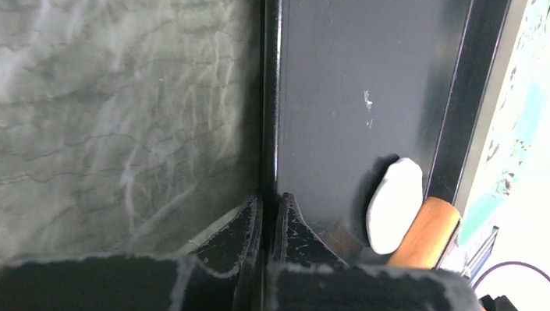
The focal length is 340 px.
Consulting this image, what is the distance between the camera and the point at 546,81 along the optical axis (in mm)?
547

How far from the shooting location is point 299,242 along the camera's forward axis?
88 millimetres

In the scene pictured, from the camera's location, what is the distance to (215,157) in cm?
13.7

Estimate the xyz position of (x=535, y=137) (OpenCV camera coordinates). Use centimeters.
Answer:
(50.6, -3.5, 62.5)

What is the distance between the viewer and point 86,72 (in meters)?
0.097

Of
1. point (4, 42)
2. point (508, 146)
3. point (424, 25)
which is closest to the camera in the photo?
point (4, 42)

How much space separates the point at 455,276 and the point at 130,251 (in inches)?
4.63

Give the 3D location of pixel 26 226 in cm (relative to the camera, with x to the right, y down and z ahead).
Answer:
(-7.1, 2.0, 9.9)

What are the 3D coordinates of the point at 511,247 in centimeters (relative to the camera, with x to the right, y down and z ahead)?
(53.5, 20.8, 72.9)

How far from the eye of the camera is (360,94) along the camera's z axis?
19.0 cm

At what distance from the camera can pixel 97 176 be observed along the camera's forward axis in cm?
10.8

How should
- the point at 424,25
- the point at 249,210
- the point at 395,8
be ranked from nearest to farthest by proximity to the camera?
the point at 249,210 < the point at 395,8 < the point at 424,25

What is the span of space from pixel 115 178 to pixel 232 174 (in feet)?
0.159

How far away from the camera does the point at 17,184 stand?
0.309 ft

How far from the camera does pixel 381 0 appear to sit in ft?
0.584

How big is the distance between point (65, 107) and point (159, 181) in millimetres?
39

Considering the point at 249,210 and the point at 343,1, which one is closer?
the point at 249,210

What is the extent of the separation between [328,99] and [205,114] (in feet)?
0.231

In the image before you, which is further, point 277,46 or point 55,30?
point 277,46

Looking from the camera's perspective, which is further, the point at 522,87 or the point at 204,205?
the point at 522,87

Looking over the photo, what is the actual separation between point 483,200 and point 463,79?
0.308m

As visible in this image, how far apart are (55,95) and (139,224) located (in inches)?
2.04

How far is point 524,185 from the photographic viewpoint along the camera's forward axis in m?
0.674
